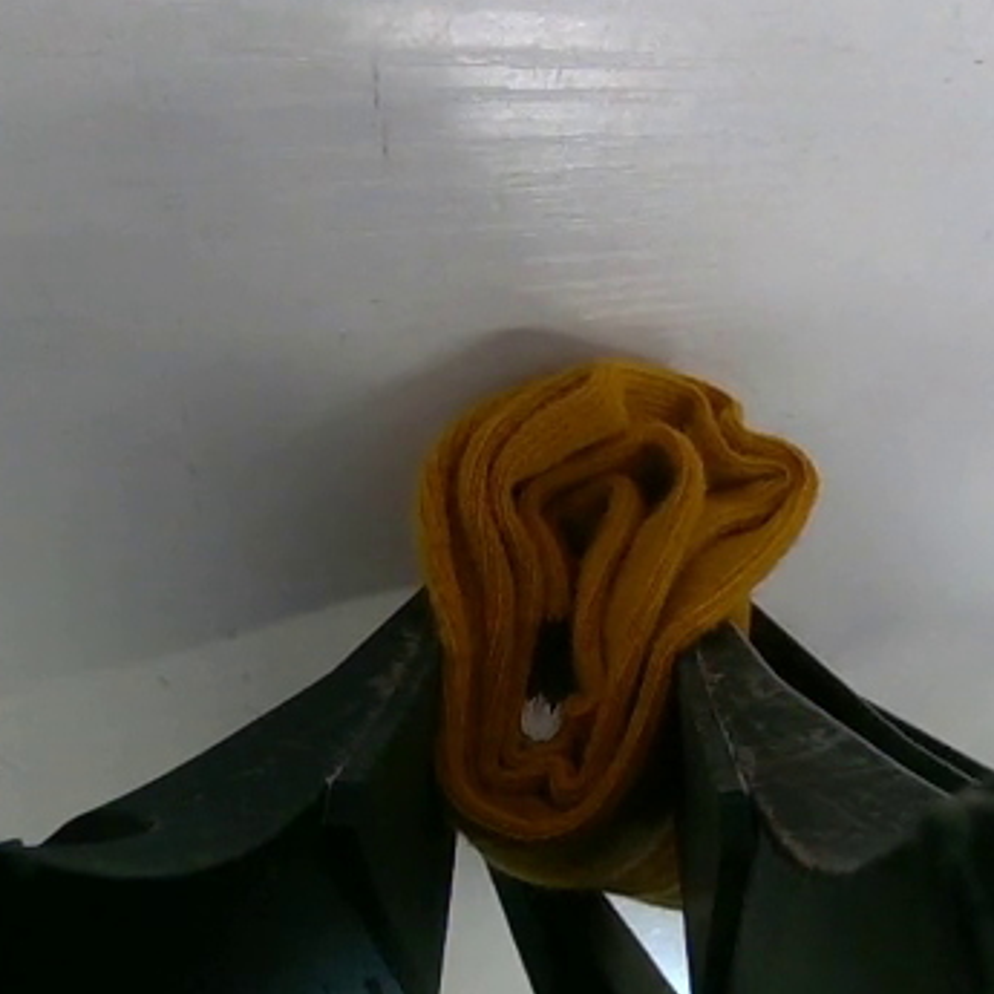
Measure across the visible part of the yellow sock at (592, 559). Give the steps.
Physical size ≈ 6.3 cm
Opposite edges: (487, 858), (661, 366)
Apparent size = √((661 − 487)² + (858 − 366)²) = 522 px
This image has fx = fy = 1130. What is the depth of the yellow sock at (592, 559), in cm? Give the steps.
Depth = focal length × physical size ÷ apparent size = 1130 × 6.3 ÷ 522 = 13.6 cm
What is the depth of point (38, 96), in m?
0.099
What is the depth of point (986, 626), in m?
0.256
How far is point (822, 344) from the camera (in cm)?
17.0
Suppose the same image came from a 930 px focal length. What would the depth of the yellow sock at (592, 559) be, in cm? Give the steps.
Depth = focal length × physical size ÷ apparent size = 930 × 6.3 ÷ 522 = 11.2 cm
